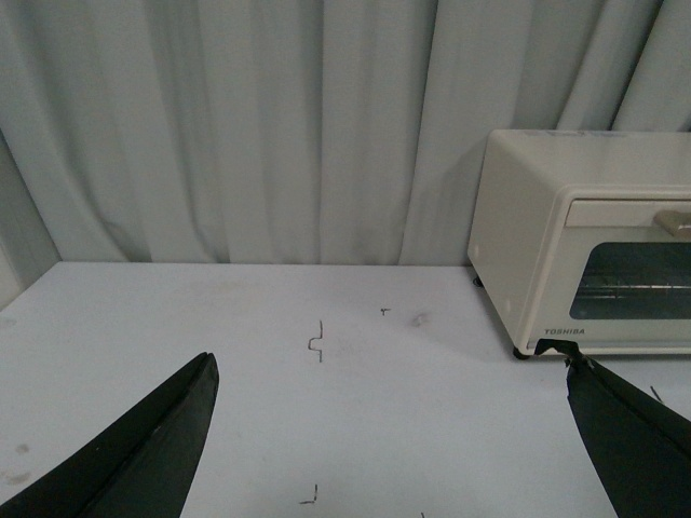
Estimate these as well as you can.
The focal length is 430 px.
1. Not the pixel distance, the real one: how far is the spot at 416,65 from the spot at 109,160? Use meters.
0.394 m
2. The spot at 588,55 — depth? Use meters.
0.475 m
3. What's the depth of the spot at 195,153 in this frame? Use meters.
0.536 m
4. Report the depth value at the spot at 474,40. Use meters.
0.459 m
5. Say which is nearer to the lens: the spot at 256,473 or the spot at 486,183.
The spot at 256,473
